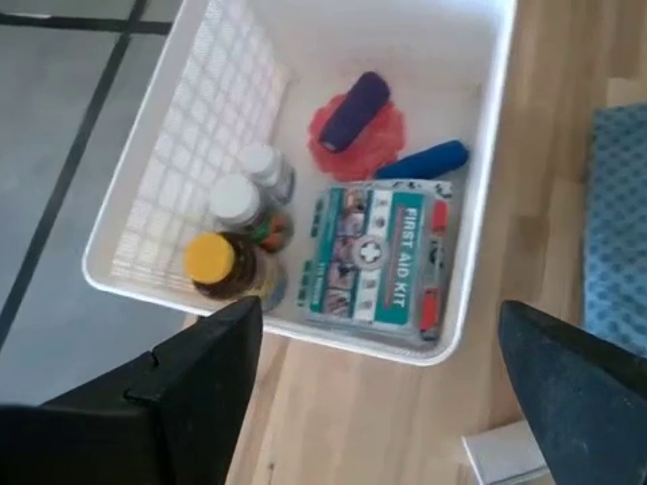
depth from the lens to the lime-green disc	lime-green disc not visible
